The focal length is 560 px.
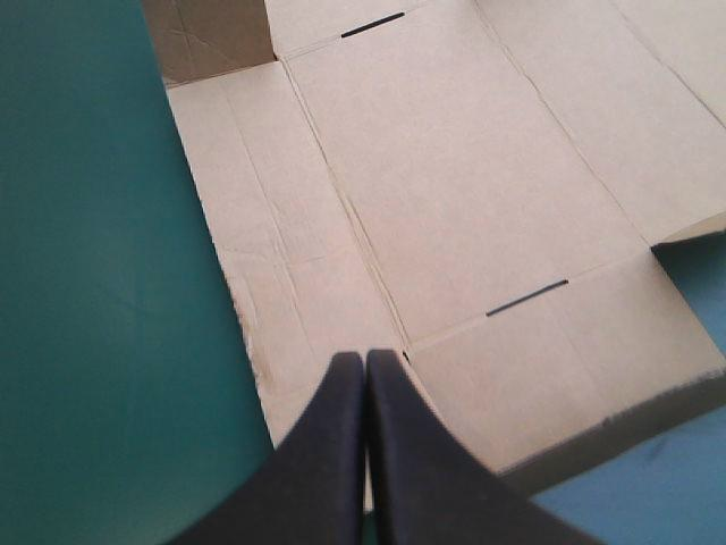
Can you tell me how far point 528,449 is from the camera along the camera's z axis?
1.108 ft

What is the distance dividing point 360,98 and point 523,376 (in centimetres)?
25.0

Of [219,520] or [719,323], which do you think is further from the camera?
[719,323]

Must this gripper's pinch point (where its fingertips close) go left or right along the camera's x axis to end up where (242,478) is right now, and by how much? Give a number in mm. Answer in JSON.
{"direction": "left", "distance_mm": 74}

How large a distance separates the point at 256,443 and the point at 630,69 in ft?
1.28

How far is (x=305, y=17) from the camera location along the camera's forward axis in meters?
0.50

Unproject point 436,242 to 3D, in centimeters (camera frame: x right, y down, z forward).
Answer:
(5.5, -0.1, 39.9)

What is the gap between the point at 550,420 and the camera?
343mm

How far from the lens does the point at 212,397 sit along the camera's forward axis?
37.3 centimetres

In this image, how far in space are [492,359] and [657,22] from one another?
1.020ft

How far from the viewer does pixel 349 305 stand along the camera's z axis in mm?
387

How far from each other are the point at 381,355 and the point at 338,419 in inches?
0.96

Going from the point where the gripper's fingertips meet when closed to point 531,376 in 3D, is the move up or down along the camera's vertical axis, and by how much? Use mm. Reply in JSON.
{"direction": "down", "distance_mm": 52}

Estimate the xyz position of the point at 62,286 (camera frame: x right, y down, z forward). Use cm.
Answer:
(-21.8, 3.1, 41.9)

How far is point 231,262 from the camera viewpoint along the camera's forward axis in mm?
408

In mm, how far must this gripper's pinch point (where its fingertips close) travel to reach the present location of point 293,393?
257

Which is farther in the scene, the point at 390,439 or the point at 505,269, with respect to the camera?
the point at 505,269

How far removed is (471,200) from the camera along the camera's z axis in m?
0.41

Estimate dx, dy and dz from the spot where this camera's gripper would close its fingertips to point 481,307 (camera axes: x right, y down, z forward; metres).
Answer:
(0.081, 0.011, 0.256)

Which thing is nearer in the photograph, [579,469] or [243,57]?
[579,469]

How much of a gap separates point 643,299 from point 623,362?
0.149 ft

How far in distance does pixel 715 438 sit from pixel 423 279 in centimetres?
19.4

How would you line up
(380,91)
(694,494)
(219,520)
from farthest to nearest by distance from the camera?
1. (380,91)
2. (694,494)
3. (219,520)

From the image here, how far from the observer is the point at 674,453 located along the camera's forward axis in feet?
1.08

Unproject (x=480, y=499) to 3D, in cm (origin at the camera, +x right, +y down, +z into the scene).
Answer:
(1.4, 3.0, 6.6)

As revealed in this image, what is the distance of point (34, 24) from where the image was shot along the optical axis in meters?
0.54

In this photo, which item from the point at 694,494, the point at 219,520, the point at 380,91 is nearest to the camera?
the point at 219,520
